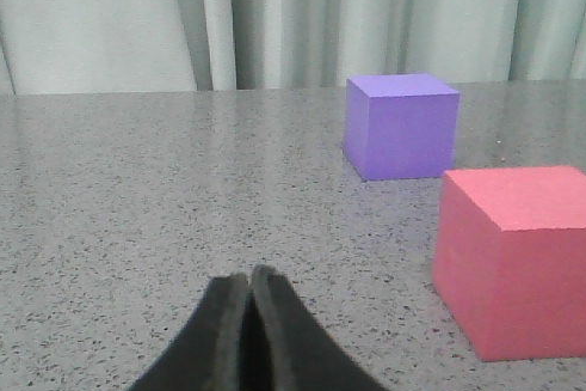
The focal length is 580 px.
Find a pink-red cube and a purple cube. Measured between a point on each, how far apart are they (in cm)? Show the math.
Pink-red cube: pixel (530, 261), depth ≈ 21.5 cm
Purple cube: pixel (401, 115), depth ≈ 38.5 cm
Gap across the image ≈ 7.1 cm
Depth gap = 38.5 − 21.5 = 17.0 cm
Straight-line distance = √(gap across the image² + depth gap²) = √(7.1² + 17.0²) = 18.4 cm
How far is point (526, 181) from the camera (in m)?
0.250
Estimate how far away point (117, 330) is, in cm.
25.3
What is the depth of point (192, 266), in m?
0.301
